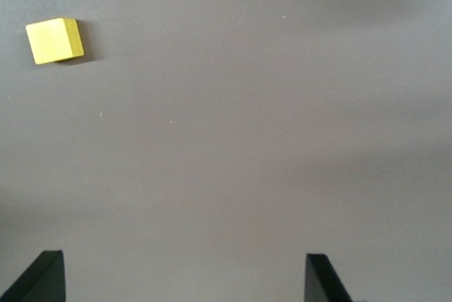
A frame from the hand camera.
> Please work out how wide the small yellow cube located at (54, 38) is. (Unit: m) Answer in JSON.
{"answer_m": 0.060}
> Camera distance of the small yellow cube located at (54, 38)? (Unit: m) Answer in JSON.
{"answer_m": 0.508}
